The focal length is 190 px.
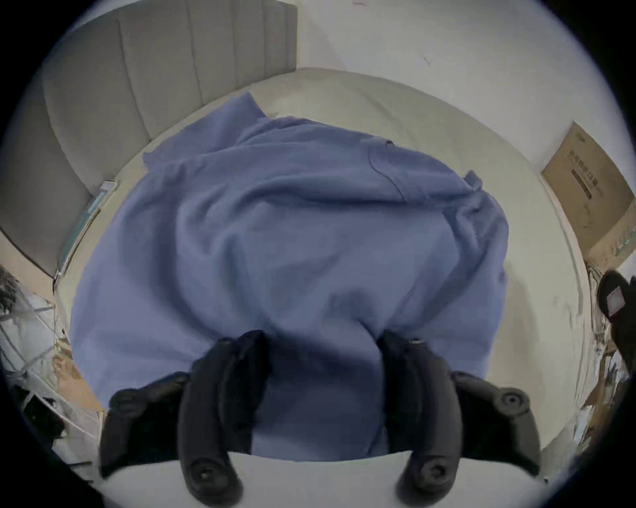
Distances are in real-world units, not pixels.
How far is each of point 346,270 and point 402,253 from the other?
5.1cm

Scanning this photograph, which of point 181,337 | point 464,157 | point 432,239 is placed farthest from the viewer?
point 464,157

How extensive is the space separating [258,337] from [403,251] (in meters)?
0.13

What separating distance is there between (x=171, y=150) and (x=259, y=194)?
172mm

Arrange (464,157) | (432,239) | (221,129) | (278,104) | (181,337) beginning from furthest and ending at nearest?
(278,104) > (464,157) > (221,129) > (432,239) > (181,337)

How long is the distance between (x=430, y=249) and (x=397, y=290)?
53mm

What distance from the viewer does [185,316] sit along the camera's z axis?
12.8 centimetres

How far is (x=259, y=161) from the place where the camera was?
0.604ft

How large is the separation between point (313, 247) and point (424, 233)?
3.97 inches

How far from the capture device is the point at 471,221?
16.6 centimetres

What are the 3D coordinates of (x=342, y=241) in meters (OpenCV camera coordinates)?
(0.019, -0.010, 0.150)

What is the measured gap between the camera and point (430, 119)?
306mm

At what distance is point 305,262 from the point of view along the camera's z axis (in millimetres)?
142

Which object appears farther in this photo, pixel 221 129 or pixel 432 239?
pixel 221 129

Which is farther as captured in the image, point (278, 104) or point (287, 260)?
point (278, 104)

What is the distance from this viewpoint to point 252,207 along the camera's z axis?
0.526 feet

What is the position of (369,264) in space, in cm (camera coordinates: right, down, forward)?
(4.0, 0.7, 14.2)

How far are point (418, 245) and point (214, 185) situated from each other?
211mm

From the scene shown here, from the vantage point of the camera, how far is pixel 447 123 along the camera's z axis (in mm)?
324

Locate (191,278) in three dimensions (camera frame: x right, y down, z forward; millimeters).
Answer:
(-111, 21, 141)

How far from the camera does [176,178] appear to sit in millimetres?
172

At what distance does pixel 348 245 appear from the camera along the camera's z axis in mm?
148

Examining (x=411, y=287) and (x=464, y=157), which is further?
(x=464, y=157)
